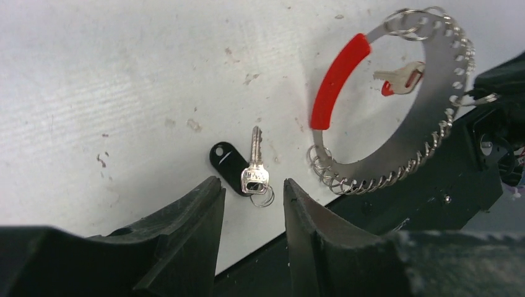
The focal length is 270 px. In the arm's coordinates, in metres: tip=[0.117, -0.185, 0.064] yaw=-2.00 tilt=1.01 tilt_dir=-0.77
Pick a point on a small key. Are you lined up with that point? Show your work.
Small key: at (254, 176)
Spot straight below the gripper: (219, 176)
Error right in the picture ≈ 0.028 m
Error up in the picture ≈ -0.001 m
Picture right, in the arm's axes = (cos(yaw), sin(yaw)) = (cos(-2.00), sin(-2.00)) = (-0.416, -0.909)
Picture up, in the arm's axes = (-sin(yaw), cos(yaw)) = (0.909, -0.416)
Move = error right × picture right + error up × picture up = 0.028 × (-0.416, -0.909) + (-0.001) × (0.909, -0.416) = (-0.013, -0.025) m
Goal = tip + move = (0.117, -0.185) + (-0.013, -0.025) = (0.104, -0.210) m
Distance to move = √((-0.013)² + (-0.025)²) = 0.028 m
Lined up (within 0.02 m)? 0.028 ≥ 0.02, so no
